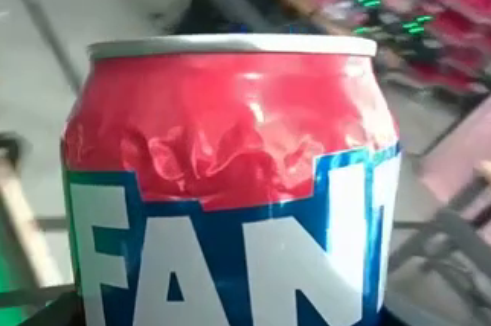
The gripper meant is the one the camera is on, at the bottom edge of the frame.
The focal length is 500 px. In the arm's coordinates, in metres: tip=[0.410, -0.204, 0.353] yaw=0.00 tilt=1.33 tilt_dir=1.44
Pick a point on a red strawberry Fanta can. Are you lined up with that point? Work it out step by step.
Red strawberry Fanta can: at (231, 253)
Going straight down, the gripper lands at: (237, 318)
Error right in the picture: about -0.018 m
Error up in the picture: about -0.017 m (as if seen from straight overhead; perspective puts the point's pixel above the landing spot)
Picture right, in the arm's axes = (cos(yaw), sin(yaw)) = (cos(0.00), sin(0.00)) = (1.000, 0.000)
Picture up, in the arm's axes = (-sin(yaw), cos(yaw)) = (0.000, 1.000)
Move = error right * picture right + error up * picture up = -0.018 * (1.000, 0.000) + (-0.017) * (0.000, 1.000) = (-0.018, -0.017) m
Target = tip + move = (0.410, -0.204) + (-0.018, -0.017) = (0.392, -0.221) m
Distance to move = sqrt((-0.018)^2 + (-0.017)^2) = 0.025 m
Lined up (within 0.02 m)? 0.025 >= 0.02, so no
